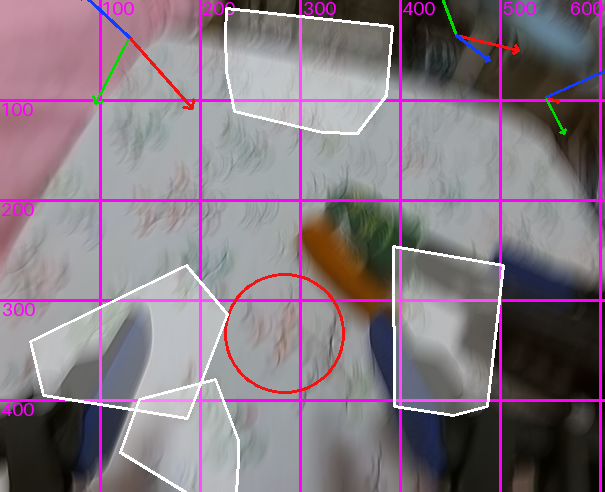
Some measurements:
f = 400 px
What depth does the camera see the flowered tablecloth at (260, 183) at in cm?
roughly 27.0 centimeters
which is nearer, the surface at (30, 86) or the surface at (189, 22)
the surface at (30, 86)
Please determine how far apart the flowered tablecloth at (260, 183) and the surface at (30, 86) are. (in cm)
roughly 19.7 centimeters
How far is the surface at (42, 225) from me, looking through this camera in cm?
roughly 19.7 centimeters
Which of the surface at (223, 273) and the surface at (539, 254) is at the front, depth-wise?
the surface at (223, 273)
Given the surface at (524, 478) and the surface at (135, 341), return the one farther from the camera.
the surface at (524, 478)
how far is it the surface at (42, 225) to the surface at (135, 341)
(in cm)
roughly 14.3 centimeters
